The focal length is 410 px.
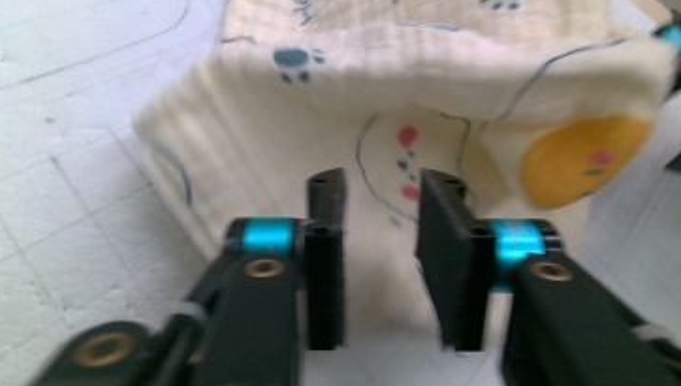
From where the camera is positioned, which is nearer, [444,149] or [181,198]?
[181,198]

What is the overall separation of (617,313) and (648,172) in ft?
0.725

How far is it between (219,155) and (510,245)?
0.232 feet

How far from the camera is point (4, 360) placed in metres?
0.105

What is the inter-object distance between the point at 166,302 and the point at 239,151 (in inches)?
2.09

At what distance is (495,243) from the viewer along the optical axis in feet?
0.246

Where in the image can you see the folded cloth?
(395, 100)

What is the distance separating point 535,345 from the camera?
0.205 ft

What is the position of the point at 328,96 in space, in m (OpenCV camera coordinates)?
(-0.003, -0.026, 0.111)

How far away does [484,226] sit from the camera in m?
0.077

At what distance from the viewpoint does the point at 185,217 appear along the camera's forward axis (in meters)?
0.109

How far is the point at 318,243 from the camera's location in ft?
0.242

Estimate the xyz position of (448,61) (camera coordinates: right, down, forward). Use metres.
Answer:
(0.027, -0.033, 0.100)

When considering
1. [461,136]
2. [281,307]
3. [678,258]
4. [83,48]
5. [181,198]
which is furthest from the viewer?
[678,258]

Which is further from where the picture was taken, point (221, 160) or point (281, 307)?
point (221, 160)

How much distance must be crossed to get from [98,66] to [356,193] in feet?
0.355

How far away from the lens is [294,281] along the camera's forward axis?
6.7 centimetres

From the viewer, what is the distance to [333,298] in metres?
0.076
